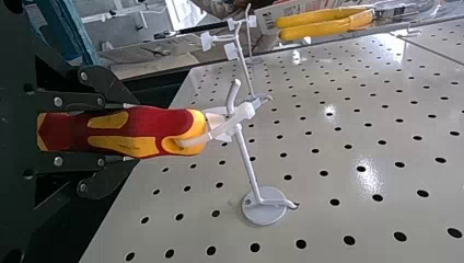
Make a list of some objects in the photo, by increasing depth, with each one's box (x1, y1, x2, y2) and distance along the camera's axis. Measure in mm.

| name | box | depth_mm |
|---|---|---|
| white metal hook stand | [227, 80, 298, 226] | 174 |
| yellow handled pliers | [276, 3, 418, 41] | 237 |
| white metal hook stand | [245, 3, 264, 65] | 425 |

